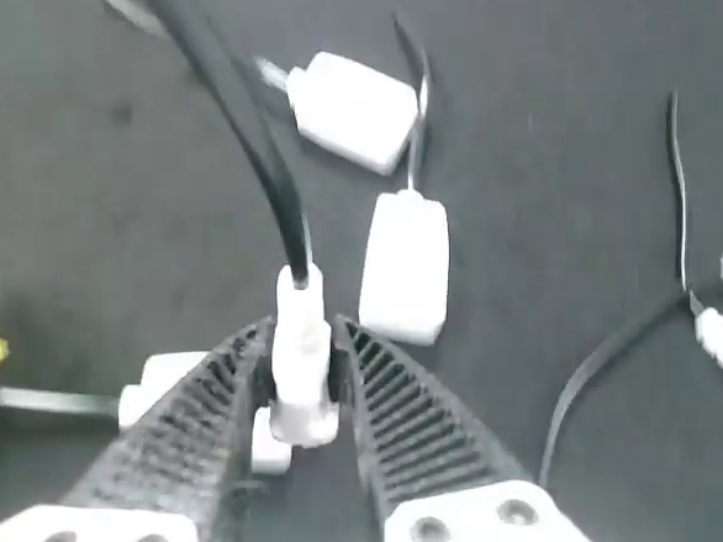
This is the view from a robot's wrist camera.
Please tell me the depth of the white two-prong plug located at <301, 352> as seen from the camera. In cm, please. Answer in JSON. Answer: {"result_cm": 11.8}
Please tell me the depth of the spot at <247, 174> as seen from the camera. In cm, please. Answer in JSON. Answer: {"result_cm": 25.5}
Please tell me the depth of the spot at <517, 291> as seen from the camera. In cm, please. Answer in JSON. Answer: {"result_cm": 23.1}
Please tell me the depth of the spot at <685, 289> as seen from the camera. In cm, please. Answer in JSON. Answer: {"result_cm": 23.6}
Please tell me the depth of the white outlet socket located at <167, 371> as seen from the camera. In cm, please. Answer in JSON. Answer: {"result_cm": 19.0}
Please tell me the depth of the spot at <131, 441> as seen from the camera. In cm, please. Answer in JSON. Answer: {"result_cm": 8.9}
